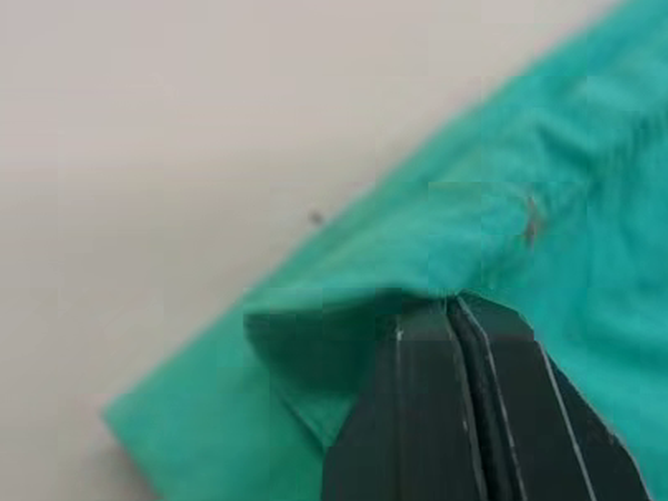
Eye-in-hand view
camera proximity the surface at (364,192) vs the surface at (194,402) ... The surface at (194,402).
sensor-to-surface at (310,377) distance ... 0.096 m.
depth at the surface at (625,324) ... 0.110 m.
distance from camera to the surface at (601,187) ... 0.119 m.
